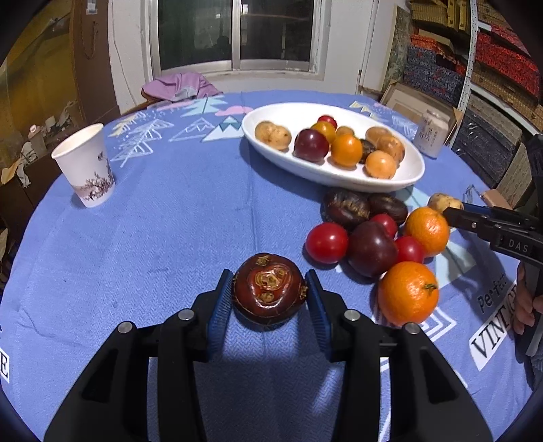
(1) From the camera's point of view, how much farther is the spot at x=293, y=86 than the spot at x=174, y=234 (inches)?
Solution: 39.5 inches
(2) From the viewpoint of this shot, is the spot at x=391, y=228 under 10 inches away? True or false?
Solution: true
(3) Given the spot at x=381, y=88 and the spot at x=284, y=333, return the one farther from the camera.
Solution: the spot at x=381, y=88
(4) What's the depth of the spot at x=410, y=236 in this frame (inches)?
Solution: 5.6 inches
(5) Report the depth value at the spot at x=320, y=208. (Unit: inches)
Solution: 7.6 inches
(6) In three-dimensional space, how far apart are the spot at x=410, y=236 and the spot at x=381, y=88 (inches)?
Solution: 65.2 inches
